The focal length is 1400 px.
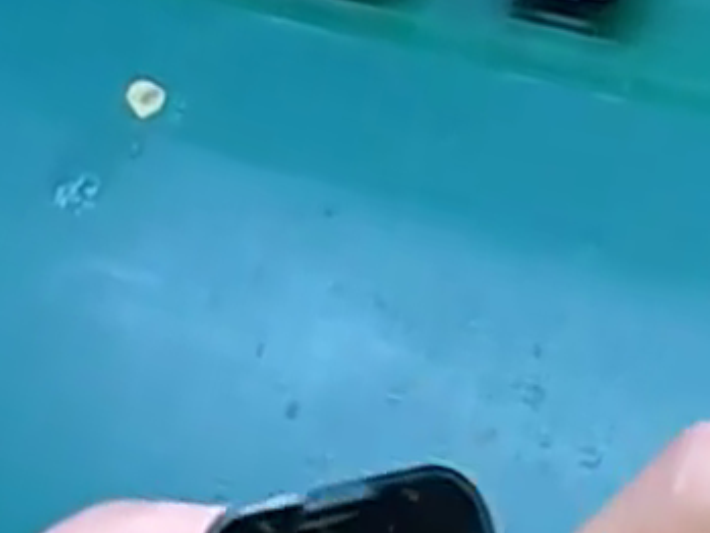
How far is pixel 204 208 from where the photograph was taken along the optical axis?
40.0cm

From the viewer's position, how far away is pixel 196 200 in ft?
1.32

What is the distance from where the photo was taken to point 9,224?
41.1 cm

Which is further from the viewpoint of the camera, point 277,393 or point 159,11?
point 159,11

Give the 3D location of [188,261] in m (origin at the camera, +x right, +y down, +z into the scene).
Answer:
(-0.046, -0.002, 0.395)

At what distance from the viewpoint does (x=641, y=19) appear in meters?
0.42

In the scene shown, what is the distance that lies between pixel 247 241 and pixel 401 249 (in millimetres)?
44

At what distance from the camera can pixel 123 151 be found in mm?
416

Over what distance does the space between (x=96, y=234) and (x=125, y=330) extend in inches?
1.25

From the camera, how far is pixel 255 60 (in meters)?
0.42

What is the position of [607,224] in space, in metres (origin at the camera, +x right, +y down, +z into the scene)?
(0.068, -0.011, 0.373)

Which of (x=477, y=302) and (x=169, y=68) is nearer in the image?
(x=477, y=302)

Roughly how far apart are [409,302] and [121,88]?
118 millimetres

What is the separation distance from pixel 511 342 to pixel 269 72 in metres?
0.12

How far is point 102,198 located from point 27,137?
0.03m

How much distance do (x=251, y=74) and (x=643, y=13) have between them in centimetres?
12.2

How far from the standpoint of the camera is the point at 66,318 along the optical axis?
396 millimetres

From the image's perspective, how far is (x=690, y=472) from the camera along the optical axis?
0.489ft

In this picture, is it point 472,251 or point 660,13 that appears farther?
point 660,13

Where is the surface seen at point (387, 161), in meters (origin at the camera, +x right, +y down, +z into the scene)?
(0.009, -0.030, 0.395)

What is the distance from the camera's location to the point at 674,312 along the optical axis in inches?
14.12
